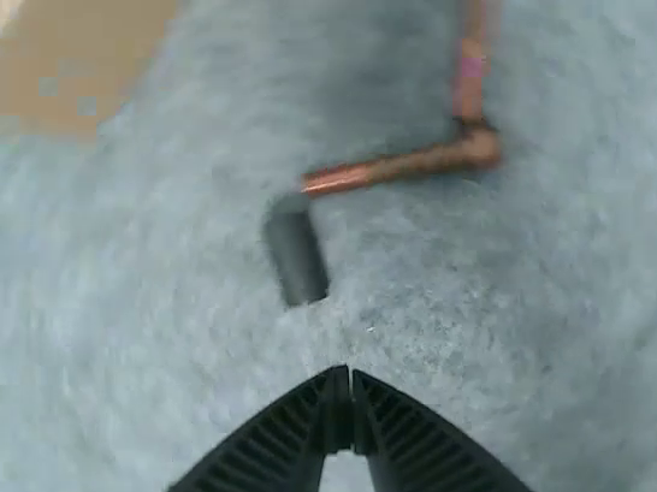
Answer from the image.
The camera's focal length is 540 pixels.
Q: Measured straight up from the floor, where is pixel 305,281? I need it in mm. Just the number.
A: 16
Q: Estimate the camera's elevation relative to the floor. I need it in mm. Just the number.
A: 212
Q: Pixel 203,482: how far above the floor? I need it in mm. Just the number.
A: 133
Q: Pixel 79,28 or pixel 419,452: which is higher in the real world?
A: pixel 419,452
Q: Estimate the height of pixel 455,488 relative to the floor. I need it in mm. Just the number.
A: 130
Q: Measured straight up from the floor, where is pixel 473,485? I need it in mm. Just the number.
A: 130
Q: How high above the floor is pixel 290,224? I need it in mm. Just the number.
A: 16
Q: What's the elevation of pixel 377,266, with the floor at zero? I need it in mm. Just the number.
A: 0
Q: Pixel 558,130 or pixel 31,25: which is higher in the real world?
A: pixel 31,25
